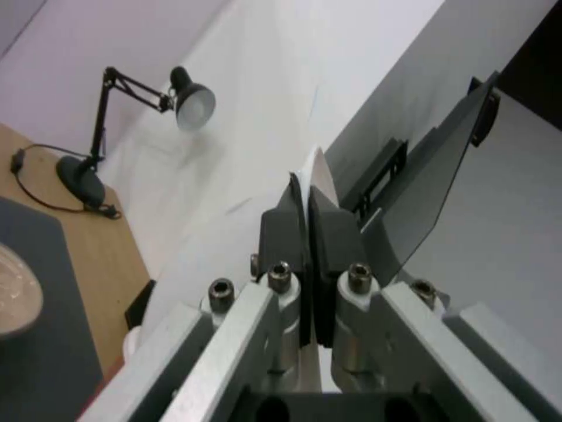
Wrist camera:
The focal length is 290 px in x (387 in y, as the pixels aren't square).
For this photo, is the spot at pixel (x=62, y=86) or the spot at pixel (x=538, y=113) closer to the camera?
Answer:
spot at pixel (x=62, y=86)
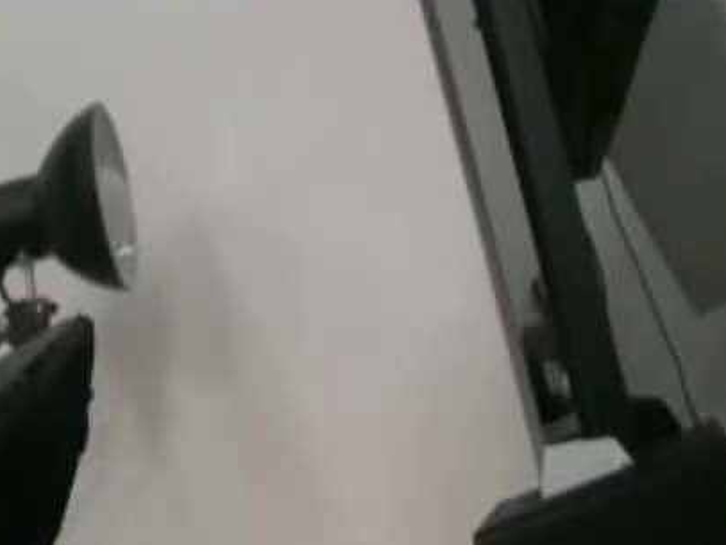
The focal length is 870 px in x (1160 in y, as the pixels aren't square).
For this photo, is the spot at pixel (x=92, y=131) or the spot at pixel (x=161, y=208) closer to the camera?
Answer:
spot at pixel (x=92, y=131)
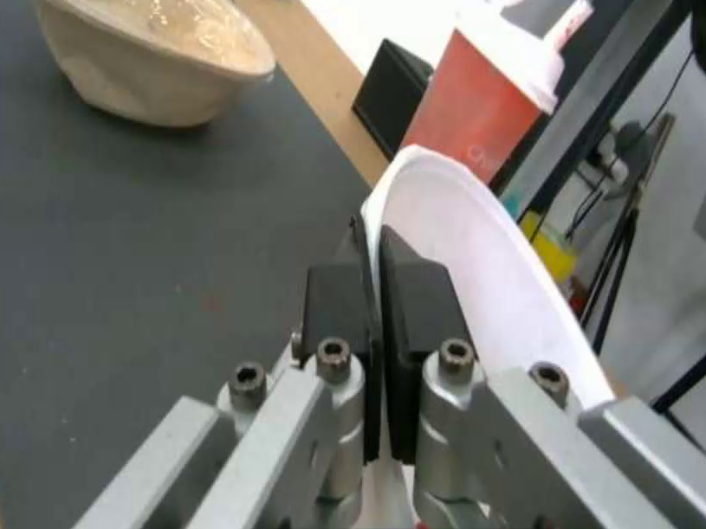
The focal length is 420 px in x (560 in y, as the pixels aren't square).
For this photo, is the spot at pixel (x=128, y=124) or the spot at pixel (x=38, y=261) closer to the camera?
Answer:
spot at pixel (x=38, y=261)
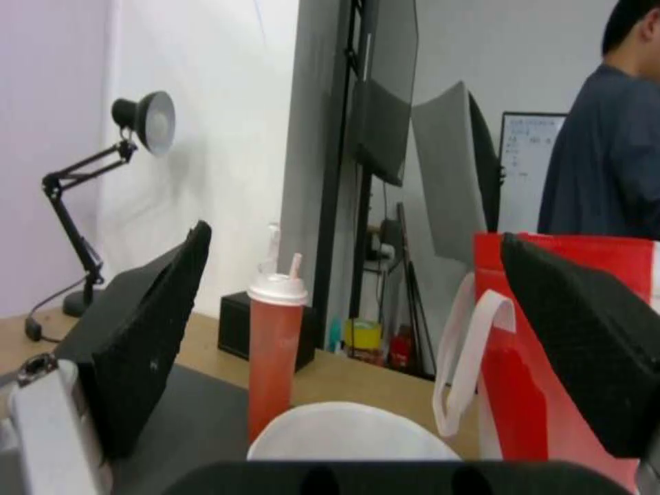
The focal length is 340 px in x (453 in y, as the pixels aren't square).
For this photo, is the spot at pixel (x=419, y=264) or the spot at pixel (x=304, y=267) closer to the camera?
Answer:
spot at pixel (x=304, y=267)
